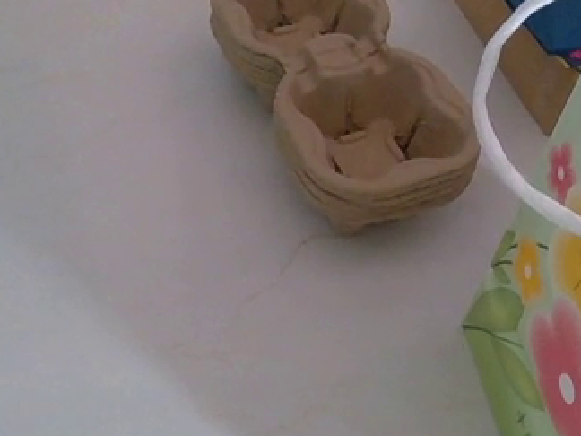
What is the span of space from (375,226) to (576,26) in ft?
0.601

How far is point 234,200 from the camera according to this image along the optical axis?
0.434 metres

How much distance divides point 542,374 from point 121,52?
0.363m

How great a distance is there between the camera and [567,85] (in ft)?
1.474

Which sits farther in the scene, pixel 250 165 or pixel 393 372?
pixel 250 165

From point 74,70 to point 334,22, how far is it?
0.609 feet

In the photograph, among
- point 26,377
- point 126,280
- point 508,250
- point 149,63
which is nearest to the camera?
point 508,250

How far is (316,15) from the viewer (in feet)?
1.623

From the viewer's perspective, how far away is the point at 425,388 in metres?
0.367

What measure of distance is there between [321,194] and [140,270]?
0.112 m

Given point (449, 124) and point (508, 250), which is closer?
point (508, 250)

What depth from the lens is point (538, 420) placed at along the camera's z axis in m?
0.306

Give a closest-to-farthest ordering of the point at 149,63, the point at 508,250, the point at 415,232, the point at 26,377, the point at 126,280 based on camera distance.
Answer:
the point at 508,250 → the point at 26,377 → the point at 126,280 → the point at 415,232 → the point at 149,63

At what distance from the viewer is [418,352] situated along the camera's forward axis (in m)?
0.380

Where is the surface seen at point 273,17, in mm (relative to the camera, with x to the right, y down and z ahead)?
(-12, -139, 486)

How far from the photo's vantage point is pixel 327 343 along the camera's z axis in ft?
1.245

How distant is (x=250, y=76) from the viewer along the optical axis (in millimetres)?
440

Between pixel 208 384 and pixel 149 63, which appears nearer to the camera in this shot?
pixel 208 384

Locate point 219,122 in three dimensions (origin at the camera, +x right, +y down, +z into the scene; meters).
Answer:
(-0.047, -0.064, 0.472)

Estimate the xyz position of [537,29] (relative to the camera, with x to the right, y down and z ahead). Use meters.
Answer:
(0.154, -0.118, 0.436)

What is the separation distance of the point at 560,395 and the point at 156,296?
0.213 metres

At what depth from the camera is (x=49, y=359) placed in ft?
1.192

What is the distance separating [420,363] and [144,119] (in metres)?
0.239
